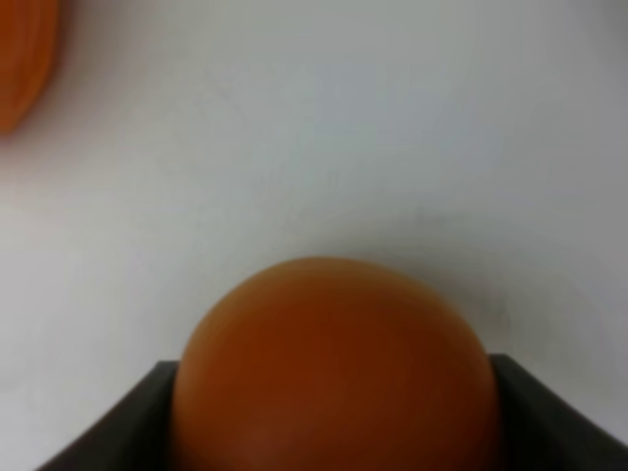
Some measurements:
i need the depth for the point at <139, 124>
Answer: Roughly 14.4 cm
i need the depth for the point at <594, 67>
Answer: Roughly 14.4 cm
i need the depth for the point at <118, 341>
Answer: Roughly 14.8 cm
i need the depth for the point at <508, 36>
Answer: Roughly 14.3 cm
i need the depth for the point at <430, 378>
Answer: Roughly 9.1 cm
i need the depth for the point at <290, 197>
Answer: Roughly 14.6 cm
